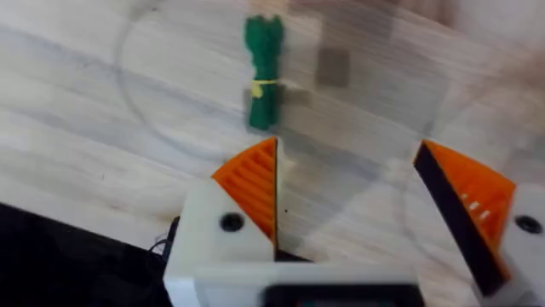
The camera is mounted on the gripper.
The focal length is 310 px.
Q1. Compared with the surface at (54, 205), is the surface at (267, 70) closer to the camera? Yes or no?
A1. Yes.

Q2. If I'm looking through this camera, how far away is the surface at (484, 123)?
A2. That's 30.2 cm.

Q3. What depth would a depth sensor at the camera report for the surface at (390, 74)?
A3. Estimated at 29.4 cm.

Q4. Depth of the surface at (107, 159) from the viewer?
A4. Approximately 34.3 cm.

